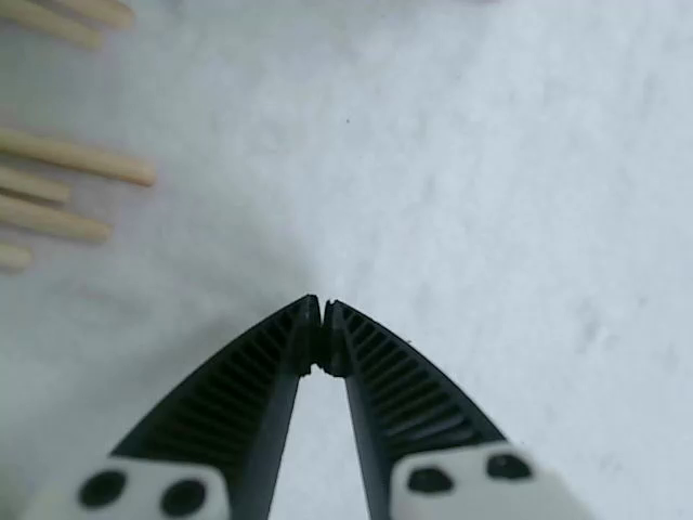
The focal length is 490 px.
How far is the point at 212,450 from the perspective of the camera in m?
0.09

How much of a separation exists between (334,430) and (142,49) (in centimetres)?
13.8

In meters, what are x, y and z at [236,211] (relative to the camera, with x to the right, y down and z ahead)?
(-0.038, -0.015, 0.156)

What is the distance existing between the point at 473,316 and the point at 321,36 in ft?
0.37

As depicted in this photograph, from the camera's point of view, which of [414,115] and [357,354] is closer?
[357,354]

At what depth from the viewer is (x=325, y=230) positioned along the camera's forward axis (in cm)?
16.6

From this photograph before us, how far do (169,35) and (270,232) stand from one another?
0.07 metres

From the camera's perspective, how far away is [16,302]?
138 mm

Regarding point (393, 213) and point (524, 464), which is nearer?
point (524, 464)

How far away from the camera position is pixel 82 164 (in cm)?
13.7

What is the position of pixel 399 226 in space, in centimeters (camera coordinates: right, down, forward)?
(1.5, -1.2, 17.4)

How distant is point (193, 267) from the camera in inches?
6.04

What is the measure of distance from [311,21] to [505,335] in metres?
0.13

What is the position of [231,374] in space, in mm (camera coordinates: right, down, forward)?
(-27, 24, 104)

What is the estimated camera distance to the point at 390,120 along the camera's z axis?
0.17 m

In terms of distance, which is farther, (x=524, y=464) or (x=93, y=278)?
(x=93, y=278)

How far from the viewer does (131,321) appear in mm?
149

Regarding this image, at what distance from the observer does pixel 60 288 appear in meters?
0.14

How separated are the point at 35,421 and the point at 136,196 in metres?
0.07

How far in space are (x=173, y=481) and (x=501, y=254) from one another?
0.475 ft

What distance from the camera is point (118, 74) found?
0.468ft
